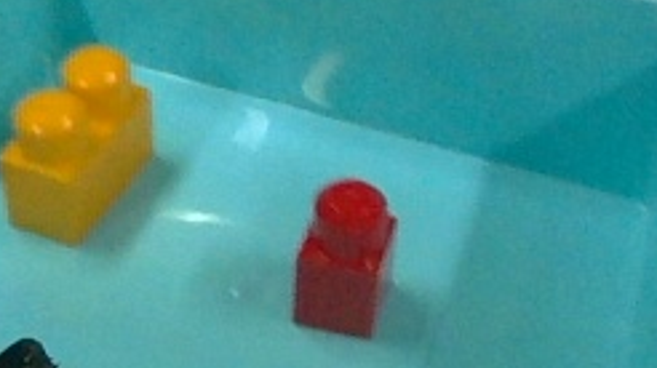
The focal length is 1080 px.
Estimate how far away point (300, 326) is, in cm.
40.4
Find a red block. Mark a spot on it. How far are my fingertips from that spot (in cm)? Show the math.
Where the fingertips would meet: at (497, 357), depth ≈ 10.1 cm
Red block: at (348, 241), depth ≈ 37.8 cm
Ahead = object depth - fingertip depth = 37.8 - 10.1 = 27.7 cm
Right of the fingertips ≈ -2.8 cm
Down from the fingertips ≈ 2.2 cm
Straight-line distance = √(ahead² + right² + down²) = √(27.7² + (-2.8)² + 2.2²) = 27.9 cm
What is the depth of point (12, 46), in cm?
48.1
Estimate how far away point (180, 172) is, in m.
0.458
